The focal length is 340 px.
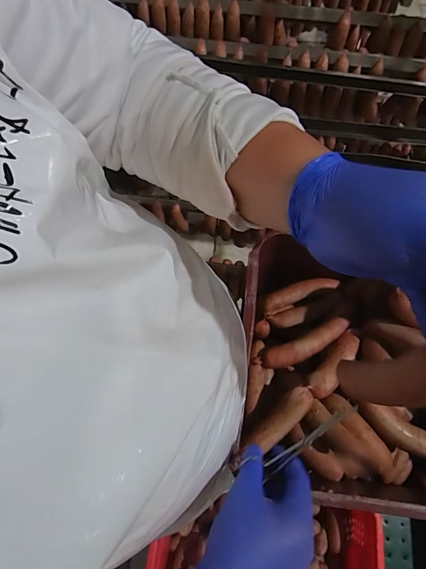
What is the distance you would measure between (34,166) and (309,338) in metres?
0.439

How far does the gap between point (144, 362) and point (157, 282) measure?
6.5 centimetres

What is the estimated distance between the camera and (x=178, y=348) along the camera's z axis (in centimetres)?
25.7

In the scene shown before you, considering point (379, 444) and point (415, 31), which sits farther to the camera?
point (415, 31)

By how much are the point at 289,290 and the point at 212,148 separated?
0.401 m

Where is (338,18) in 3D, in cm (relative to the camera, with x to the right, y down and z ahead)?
(27.5, -57.9, 75.5)

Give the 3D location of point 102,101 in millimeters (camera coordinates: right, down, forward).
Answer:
(-83, -137, 265)

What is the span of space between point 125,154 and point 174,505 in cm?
31.2

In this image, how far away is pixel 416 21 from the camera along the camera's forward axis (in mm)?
746

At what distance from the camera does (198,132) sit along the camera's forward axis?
0.246 meters

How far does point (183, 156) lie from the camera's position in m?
0.261

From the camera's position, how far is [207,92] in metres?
0.253

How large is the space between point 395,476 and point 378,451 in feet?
0.409

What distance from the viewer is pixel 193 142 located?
24.9 centimetres

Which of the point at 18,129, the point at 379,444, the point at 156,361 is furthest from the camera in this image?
the point at 379,444

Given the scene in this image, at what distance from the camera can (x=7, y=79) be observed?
18.5cm

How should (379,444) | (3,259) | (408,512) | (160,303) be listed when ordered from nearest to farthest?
(3,259) < (160,303) < (408,512) < (379,444)

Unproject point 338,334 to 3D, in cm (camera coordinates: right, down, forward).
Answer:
(19.4, 7.8, 52.1)

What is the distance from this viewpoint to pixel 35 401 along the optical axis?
175mm

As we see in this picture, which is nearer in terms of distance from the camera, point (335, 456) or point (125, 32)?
point (125, 32)

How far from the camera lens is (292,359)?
1.685 ft

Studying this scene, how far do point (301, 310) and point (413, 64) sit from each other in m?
0.558

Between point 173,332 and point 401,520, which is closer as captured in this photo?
point 173,332
